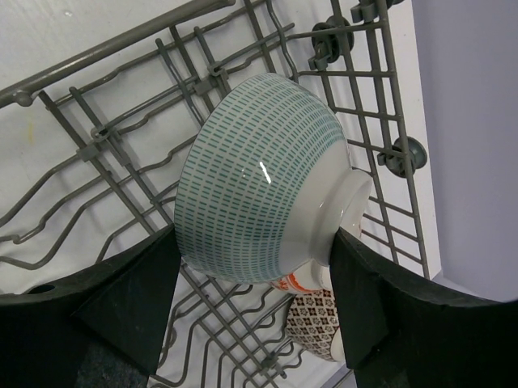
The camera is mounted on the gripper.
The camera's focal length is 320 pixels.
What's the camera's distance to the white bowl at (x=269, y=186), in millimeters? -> 122mm.
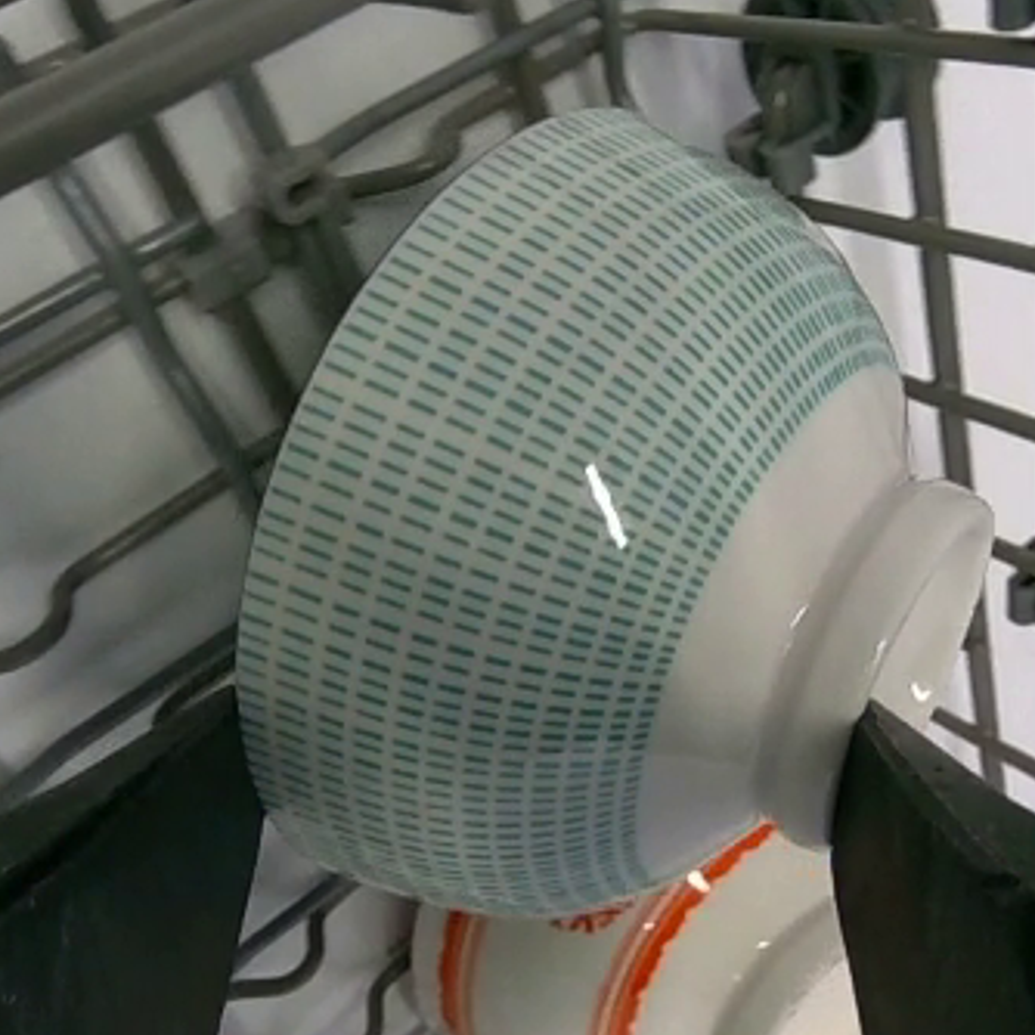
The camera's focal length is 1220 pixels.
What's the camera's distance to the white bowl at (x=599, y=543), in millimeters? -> 122mm.
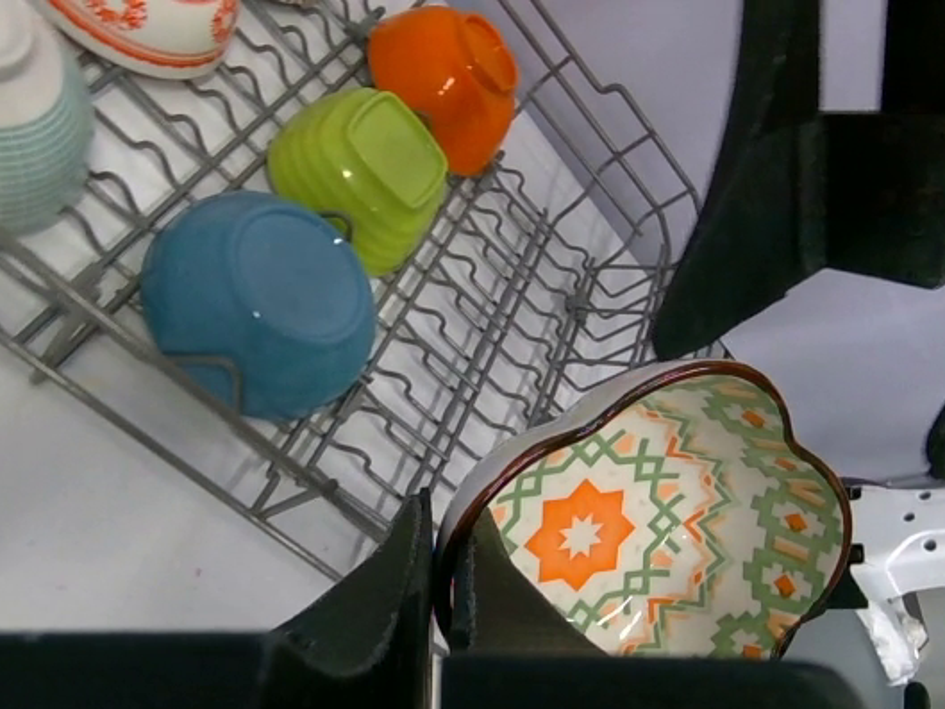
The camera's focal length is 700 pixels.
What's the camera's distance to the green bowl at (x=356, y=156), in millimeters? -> 371mm.
